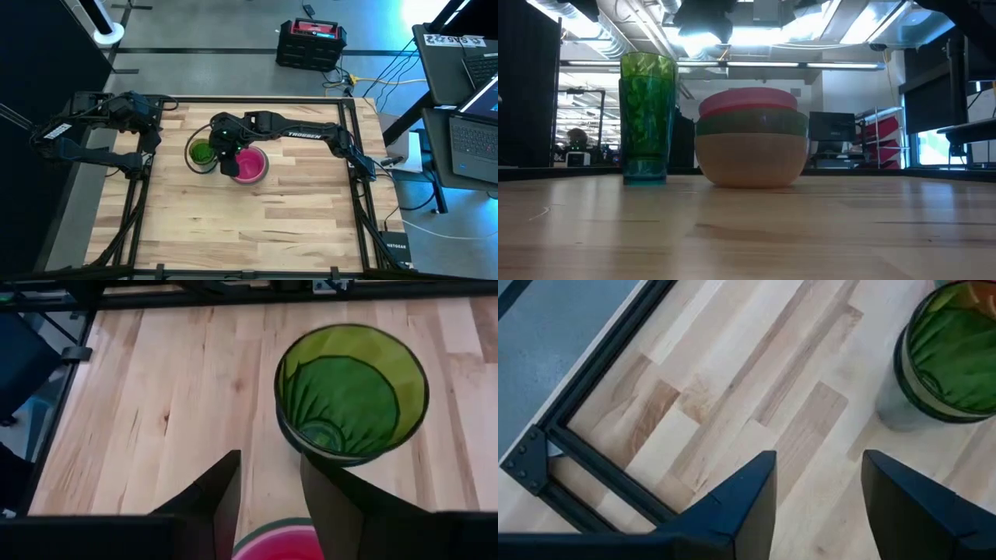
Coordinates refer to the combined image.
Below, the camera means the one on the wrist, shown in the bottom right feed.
Straight-line distance, the green tumbler at (975, 347) to the black frame rail at (577, 389): 0.432 m.
Straight-line distance, the spot at pixel (651, 445) to the spot at pixel (729, 332): 0.168 m.
Straight-line distance, the spot at pixel (508, 377) to the spot at pixel (794, 487): 1.461 m.
Straight-line distance, the spot at pixel (623, 422) to the spot at pixel (755, 438): 0.165 m.
